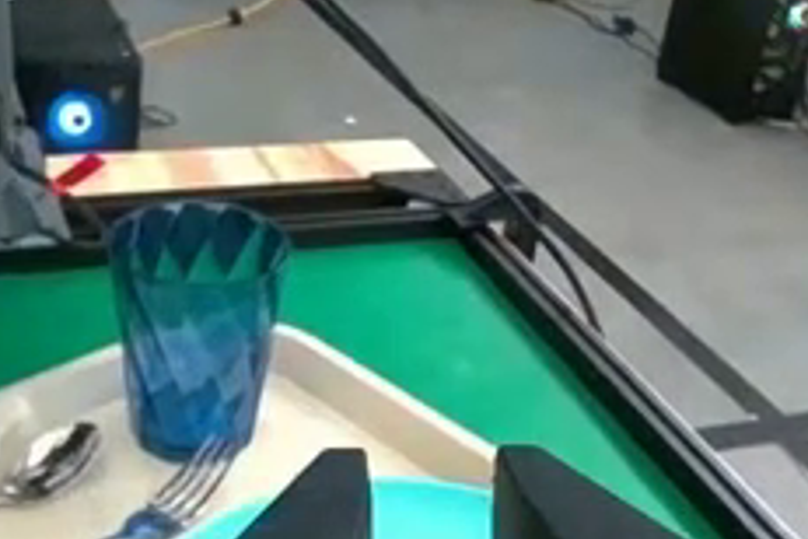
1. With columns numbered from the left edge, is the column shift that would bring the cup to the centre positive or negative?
Positive
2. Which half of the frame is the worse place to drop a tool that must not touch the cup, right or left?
Left
